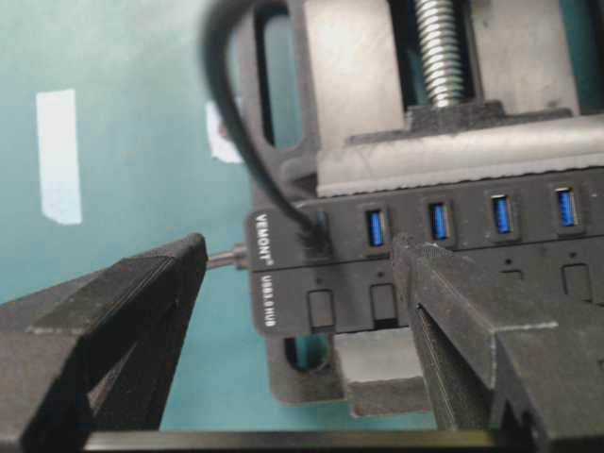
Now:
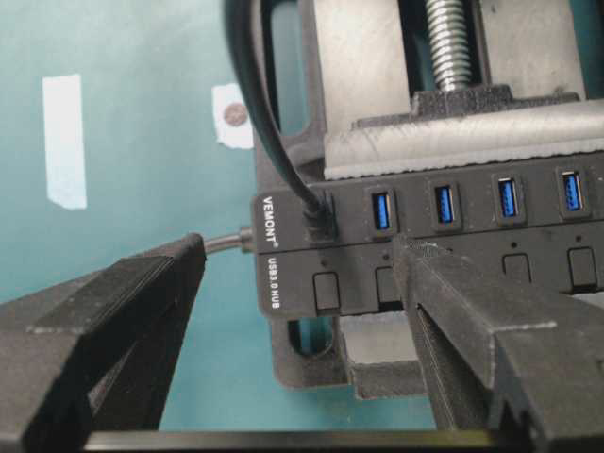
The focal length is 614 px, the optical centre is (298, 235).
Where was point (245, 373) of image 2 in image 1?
[241, 389]
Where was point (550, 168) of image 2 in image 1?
[544, 184]
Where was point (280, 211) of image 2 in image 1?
[274, 229]
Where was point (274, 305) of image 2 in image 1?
[268, 323]
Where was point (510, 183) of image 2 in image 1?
[503, 200]
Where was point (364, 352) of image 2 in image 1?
[360, 370]
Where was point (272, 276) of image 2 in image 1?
[266, 294]
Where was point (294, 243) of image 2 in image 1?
[288, 261]
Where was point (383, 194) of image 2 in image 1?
[377, 212]
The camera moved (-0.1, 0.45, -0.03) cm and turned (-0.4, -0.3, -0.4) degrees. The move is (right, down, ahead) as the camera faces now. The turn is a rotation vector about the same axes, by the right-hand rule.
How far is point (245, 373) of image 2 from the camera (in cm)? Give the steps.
In image 1: (241, 389)
Lens distortion: small
With the camera's turn undone = (241, 389) rotated by (0.4, 0.3, 0.4) degrees = (243, 384)
Shift in y = 384 - 373 = 11 px
Pixels from centre = 384 - 235 = 149 px
Depth = (focal length × move down - pixels from centre × move ahead) / shift = (614 × 0.45 - 149 × (-0.03)) / 11 = (276.3 - (-4.47)) / 11 = 280.77 / 11 = 25.5 cm
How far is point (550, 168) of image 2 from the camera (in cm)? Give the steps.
In image 1: (544, 184)
Lens distortion: small
With the camera's turn undone = (544, 184) rotated by (0.4, 0.3, 0.4) degrees = (548, 181)
Shift in y = 181 - 168 = 13 px
Pixels from centre = 181 - 235 = -54 px
Depth = (focal length × move down - pixels from centre × move ahead) / shift = (614 × 0.45 - (-54) × (-0.03)) / 13 = (276.3 - 1.62) / 13 = 274.68 / 13 = 21.1 cm
